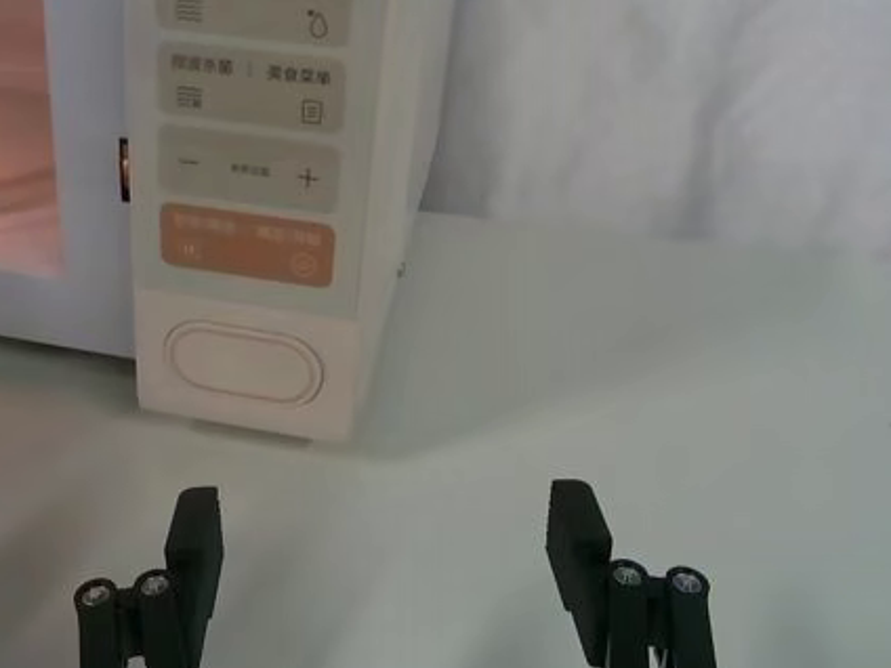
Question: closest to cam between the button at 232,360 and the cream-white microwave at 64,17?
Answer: The cream-white microwave

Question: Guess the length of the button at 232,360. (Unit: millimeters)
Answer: Approximately 56 millimeters

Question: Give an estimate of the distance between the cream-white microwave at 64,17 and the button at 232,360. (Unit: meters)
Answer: Approximately 0.13 meters

